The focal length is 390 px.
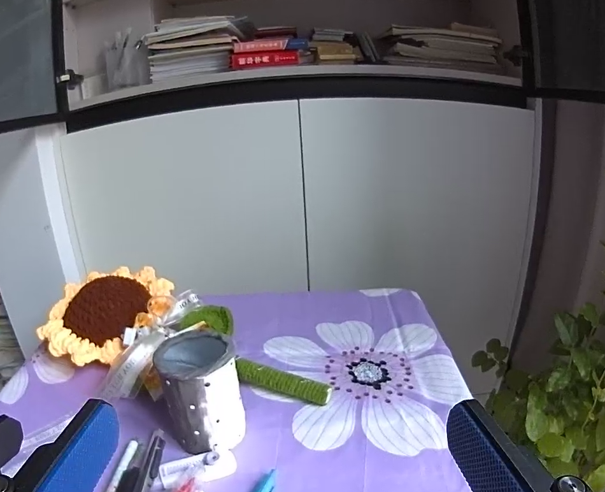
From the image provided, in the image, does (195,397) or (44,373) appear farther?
(44,373)

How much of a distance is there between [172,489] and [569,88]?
2.828 ft

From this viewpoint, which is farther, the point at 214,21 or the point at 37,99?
the point at 214,21

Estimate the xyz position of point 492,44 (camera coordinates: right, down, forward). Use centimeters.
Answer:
(45.8, -49.5, 78.1)

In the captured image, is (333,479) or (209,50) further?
(209,50)

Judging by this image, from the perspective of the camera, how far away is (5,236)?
2.363 feet

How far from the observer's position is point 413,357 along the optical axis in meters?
0.45

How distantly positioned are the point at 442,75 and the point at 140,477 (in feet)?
2.72

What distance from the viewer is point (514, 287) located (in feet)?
2.84

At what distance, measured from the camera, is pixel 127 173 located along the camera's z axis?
0.76m

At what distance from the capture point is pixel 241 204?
2.583 feet

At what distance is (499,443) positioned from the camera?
3.16 inches

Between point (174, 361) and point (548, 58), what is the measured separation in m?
0.88

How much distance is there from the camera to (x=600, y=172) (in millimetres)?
609

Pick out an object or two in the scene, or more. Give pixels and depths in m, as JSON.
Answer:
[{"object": "green knitted stem", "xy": [281, 381], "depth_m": 0.393}, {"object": "grey dotted pen holder", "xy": [201, 394], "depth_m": 0.293}]

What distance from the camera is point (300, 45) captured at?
2.299 ft

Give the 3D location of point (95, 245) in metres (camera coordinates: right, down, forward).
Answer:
(-0.469, -0.010, 0.807)

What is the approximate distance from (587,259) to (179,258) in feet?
2.88
